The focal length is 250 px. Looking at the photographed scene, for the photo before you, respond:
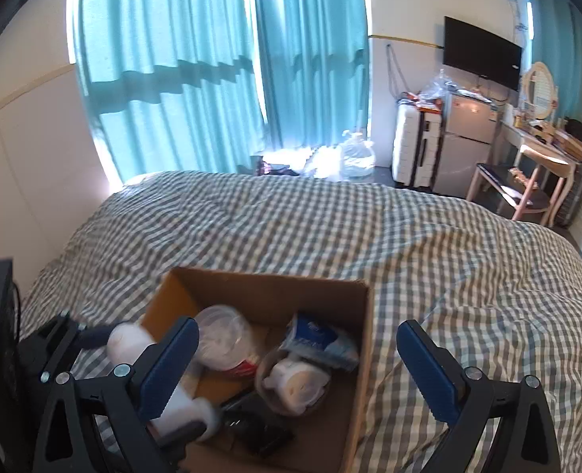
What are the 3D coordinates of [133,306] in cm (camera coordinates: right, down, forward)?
(-23.6, 10.0, 30.1)

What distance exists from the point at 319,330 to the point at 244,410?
0.373 feet

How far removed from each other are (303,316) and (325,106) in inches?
82.85

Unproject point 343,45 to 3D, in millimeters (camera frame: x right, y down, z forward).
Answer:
(410, -1575, 1525)

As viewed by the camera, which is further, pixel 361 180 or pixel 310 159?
pixel 310 159

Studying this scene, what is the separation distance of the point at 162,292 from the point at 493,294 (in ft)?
1.479

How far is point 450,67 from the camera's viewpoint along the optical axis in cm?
123.4

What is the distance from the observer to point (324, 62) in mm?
1656

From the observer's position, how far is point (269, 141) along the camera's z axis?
2201 mm

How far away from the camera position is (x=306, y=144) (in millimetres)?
2220

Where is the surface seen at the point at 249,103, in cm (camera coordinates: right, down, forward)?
(-33.7, -107.4, 176.0)

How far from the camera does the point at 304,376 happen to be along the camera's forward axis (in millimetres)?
194

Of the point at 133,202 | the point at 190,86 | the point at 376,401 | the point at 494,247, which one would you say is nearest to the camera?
the point at 376,401

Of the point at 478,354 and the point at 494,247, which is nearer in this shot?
the point at 478,354

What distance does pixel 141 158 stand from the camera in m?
0.952

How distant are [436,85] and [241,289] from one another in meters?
1.907

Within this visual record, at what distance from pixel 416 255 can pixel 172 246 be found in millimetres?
409

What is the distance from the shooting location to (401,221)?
39.7 centimetres

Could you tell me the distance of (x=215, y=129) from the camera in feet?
4.608

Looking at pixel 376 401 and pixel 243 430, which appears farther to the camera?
pixel 376 401

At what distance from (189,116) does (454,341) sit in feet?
4.705

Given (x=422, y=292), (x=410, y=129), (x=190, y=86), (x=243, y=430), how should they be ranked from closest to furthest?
(x=243, y=430) → (x=422, y=292) → (x=190, y=86) → (x=410, y=129)

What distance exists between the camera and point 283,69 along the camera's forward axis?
5.764ft
